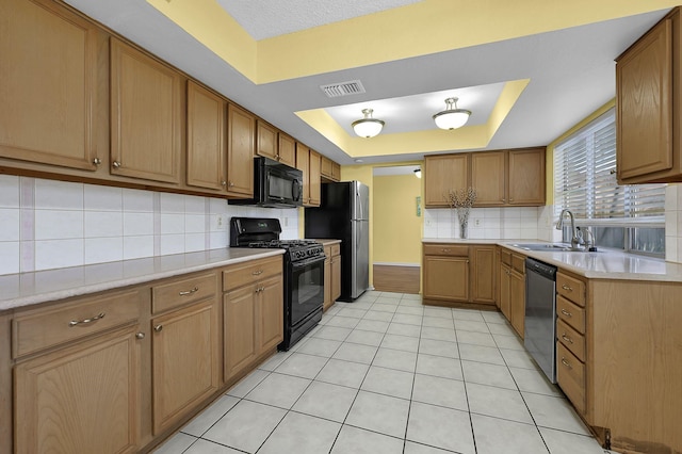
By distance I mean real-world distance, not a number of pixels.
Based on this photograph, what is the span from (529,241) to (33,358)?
182 inches

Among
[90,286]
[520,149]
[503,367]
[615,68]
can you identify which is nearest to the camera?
[90,286]

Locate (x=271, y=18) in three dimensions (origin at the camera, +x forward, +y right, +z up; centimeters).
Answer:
(189, -46, 138)

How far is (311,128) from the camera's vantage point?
3096mm

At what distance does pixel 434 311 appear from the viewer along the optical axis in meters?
3.73

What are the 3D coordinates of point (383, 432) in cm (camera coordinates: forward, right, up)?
(157, 23, -113)

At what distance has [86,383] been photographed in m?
1.12

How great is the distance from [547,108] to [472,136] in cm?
139

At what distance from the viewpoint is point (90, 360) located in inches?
44.4

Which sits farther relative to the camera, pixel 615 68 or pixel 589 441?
pixel 615 68

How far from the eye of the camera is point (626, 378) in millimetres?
1460

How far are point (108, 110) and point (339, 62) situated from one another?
1.37m

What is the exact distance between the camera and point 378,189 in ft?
25.1

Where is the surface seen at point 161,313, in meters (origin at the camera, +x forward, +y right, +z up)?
(1.43, -0.90, -0.44)

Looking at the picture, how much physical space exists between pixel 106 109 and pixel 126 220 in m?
0.69

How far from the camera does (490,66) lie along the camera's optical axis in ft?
6.05

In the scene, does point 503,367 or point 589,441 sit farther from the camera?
point 503,367

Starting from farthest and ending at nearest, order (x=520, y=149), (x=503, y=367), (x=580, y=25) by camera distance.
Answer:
(x=520, y=149) > (x=503, y=367) > (x=580, y=25)

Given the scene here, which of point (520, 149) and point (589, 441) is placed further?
point (520, 149)

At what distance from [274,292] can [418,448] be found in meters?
1.48

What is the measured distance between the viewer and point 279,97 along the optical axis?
2328mm

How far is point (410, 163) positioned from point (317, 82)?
9.44 feet

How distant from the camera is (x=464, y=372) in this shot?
2197 millimetres
